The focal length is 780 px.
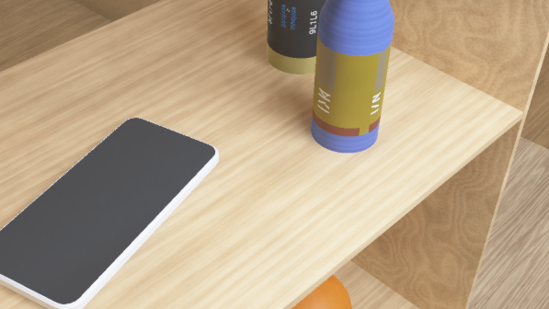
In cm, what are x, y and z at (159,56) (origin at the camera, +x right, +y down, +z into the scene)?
(-9.2, -7.8, 62.4)

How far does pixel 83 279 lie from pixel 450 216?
0.364m

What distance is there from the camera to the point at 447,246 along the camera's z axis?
0.710 metres

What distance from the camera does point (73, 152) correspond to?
53.3cm

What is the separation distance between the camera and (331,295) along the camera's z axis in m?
0.699

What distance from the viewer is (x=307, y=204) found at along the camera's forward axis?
0.500m

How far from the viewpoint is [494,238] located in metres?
0.867

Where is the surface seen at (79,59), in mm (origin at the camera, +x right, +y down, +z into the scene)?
(-154, -75, 618)

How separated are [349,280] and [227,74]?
0.300 metres

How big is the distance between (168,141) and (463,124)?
213 millimetres

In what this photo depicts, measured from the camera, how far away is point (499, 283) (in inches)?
32.21

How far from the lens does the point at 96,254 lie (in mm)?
453

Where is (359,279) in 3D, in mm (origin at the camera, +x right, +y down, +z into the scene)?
(88, 129, 809)

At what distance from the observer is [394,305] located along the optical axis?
78.4 cm

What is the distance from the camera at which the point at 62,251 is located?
0.453m
